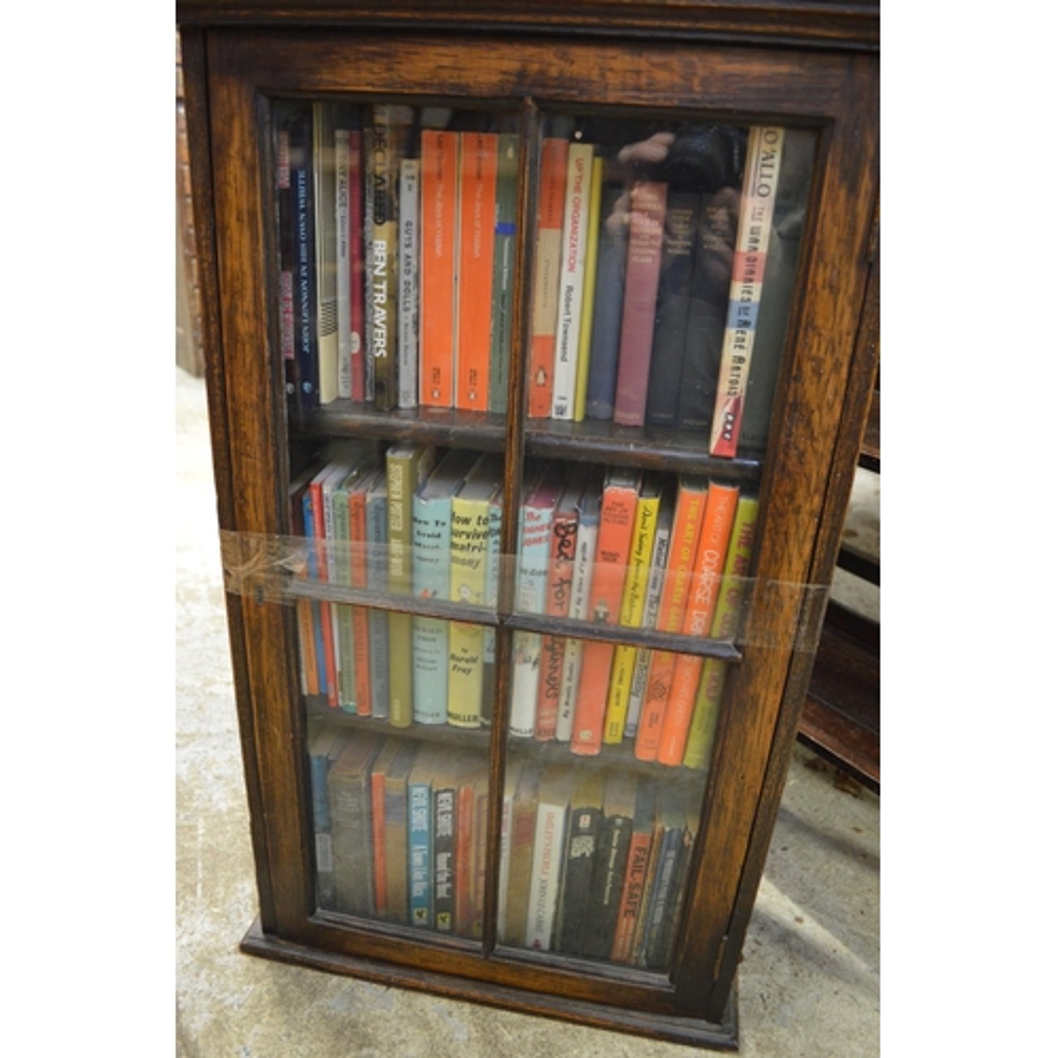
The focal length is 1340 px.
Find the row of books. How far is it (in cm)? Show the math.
Position in the image: (595, 269)
Opposite edges: (282, 244), (790, 290)
Span in pixels = sqrt((790 - 282)**2 + (290 - 244)**2) = 510 px
Physical span ~ 34.3 cm
Distance = focal length * physical span / span in pixels = 1340 * 34.3 / 510 = 90.1 cm
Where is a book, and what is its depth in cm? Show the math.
Position in the image: (748, 282)
Opposite edges: (722, 455), (769, 125)
Span in pixels = sqrt((769 - 722)**2 + (455 - 125)**2) = 333 px
Physical span ~ 21.6 cm
Distance = focal length * physical span / span in pixels = 1340 * 21.6 / 333 = 86.9 cm
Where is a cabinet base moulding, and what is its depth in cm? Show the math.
Position in the image: (502, 993)
Opposite edges: (240, 946), (735, 1040)
Span in pixels = sqrt((735 - 240)**2 + (1040 - 946)**2) = 504 px
Physical span ~ 42.2 cm
Distance = focal length * physical span / span in pixels = 1340 * 42.2 / 504 = 112.2 cm
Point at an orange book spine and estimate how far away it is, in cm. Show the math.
Position in the image: (697, 618)
Opposite edges: (669, 764), (726, 485)
Span in pixels = sqrt((726 - 669)**2 + (764 - 485)**2) = 285 px
Physical span ~ 20.4 cm
Distance = focal length * physical span / span in pixels = 1340 * 20.4 / 285 = 95.9 cm
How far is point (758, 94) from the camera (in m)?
0.797
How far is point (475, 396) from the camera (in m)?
0.943
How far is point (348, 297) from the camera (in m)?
0.928
